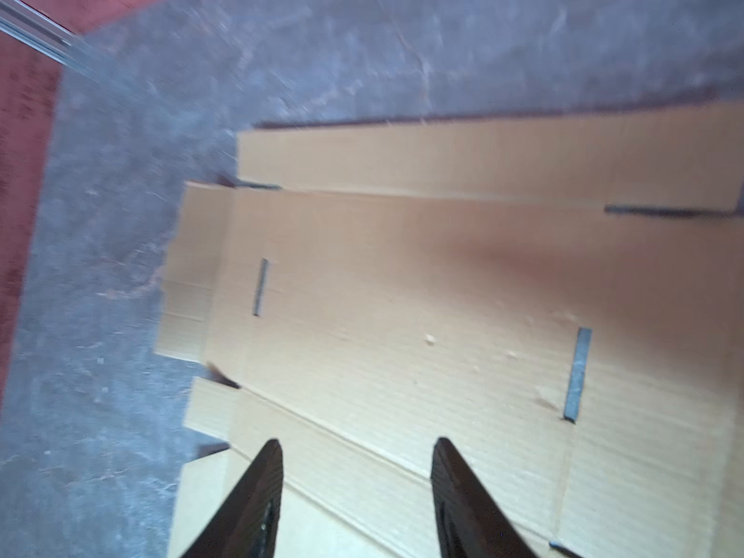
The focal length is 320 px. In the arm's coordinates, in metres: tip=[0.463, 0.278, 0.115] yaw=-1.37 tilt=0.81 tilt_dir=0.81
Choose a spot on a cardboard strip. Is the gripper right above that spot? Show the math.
Cardboard strip: pixel (663, 157)
Where the gripper would land: (436, 401)
Offset right in the picture ≈ 0.104 m
Offset up in the picture ≈ 0.105 m
Picture right, in the arm's axes = (cos(yaw), sin(yaw)) = (cos(-1.37), sin(-1.37)) = (0.199, -0.980)
Picture up, in the arm's axes = (-sin(yaw), cos(yaw)) = (0.980, 0.199)
Move = offset right × picture right + offset up × picture up = 0.104 × (0.199, -0.980) + 0.105 × (0.980, 0.199) = (0.124, -0.081) m
Goal = tip + move = (0.463, 0.278) + (0.124, -0.081) = (0.587, 0.197) m
Length of the move = √(0.124² + (-0.081)²) = 0.148 m
Lined up (within 0.02 m)? 0.148 ≥ 0.02, so no
